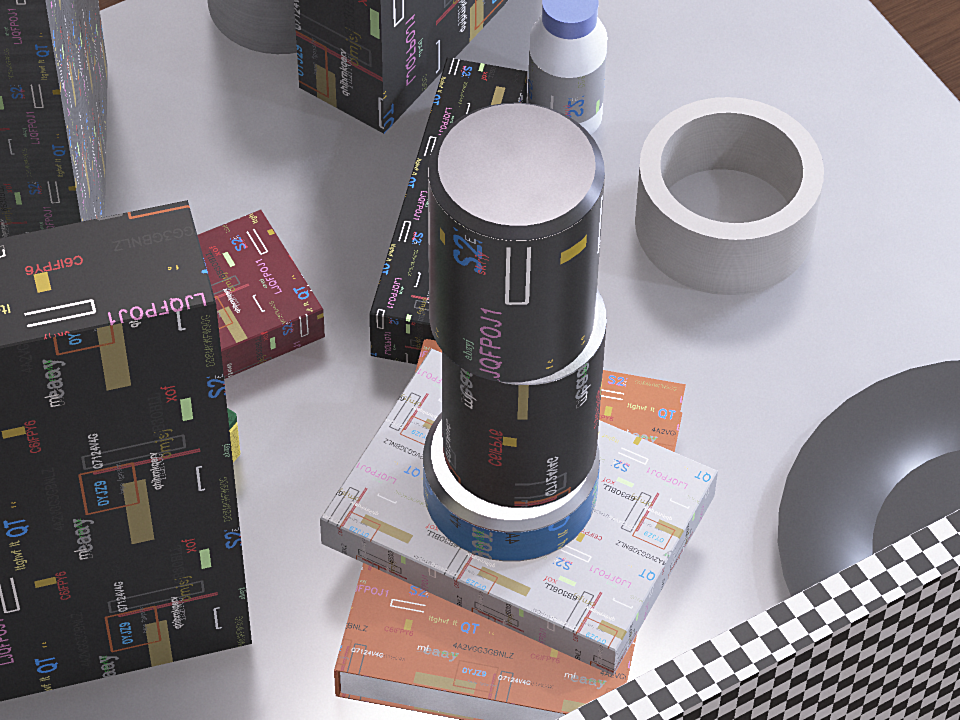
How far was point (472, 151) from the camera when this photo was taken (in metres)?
1.225

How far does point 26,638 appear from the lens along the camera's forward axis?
1.377 m

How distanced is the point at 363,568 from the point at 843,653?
0.403m

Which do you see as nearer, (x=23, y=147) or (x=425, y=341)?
(x=23, y=147)

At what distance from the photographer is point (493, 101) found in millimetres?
1592

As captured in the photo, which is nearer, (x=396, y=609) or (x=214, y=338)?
(x=214, y=338)

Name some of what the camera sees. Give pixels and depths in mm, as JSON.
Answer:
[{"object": "box", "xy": [257, 294], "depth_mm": 1529}]

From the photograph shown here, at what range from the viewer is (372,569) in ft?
4.699

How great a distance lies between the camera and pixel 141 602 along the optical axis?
4.523 ft

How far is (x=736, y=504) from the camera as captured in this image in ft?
4.880

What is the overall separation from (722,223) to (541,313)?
30.7 centimetres

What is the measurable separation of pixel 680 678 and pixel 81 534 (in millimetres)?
373

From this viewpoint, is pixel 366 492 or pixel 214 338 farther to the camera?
pixel 366 492

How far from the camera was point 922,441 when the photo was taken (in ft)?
4.929

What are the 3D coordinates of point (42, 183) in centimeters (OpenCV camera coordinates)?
(-21.3, -8.6, 142.3)

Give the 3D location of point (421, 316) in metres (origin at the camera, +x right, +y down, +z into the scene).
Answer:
(-0.030, -0.022, 1.507)

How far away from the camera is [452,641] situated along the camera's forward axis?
55.47 inches

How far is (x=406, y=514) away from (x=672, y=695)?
1.301 ft
